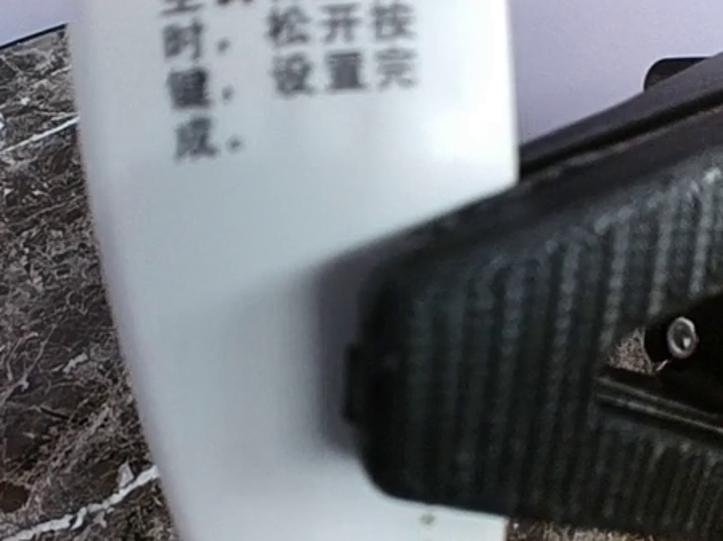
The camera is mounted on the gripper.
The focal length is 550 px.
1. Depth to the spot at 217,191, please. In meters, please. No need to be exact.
Approx. 0.03 meters.
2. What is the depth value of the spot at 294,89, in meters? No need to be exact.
Approx. 0.03 meters.
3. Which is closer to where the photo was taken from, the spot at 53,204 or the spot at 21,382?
The spot at 21,382.
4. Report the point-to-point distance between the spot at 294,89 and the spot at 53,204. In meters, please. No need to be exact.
Approx. 0.35 meters.
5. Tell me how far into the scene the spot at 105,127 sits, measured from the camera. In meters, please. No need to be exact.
Approx. 0.03 meters.
